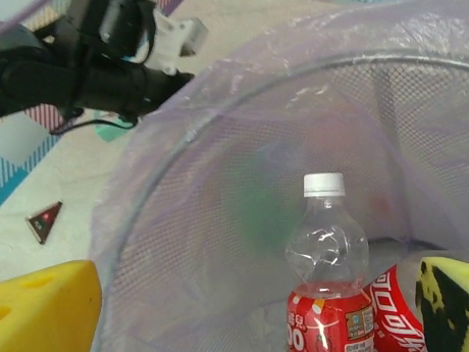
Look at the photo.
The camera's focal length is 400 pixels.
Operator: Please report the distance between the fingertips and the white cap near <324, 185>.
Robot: ~21.0 cm
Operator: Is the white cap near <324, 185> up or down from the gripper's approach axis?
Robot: down
